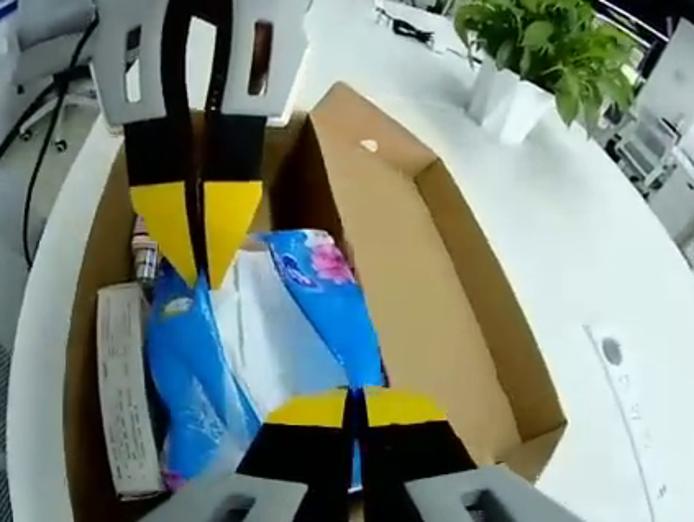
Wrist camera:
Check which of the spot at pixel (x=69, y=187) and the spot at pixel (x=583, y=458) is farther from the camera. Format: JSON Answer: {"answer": "spot at pixel (x=69, y=187)"}
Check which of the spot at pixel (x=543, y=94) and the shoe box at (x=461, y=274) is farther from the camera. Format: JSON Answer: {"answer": "spot at pixel (x=543, y=94)"}
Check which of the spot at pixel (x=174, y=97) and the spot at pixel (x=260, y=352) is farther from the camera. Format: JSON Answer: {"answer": "spot at pixel (x=260, y=352)"}
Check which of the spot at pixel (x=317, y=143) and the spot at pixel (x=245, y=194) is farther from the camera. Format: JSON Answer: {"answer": "spot at pixel (x=317, y=143)"}
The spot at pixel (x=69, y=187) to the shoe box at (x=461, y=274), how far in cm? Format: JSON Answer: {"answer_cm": 40.8}
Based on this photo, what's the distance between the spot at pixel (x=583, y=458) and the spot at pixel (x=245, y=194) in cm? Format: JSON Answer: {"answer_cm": 35.8}
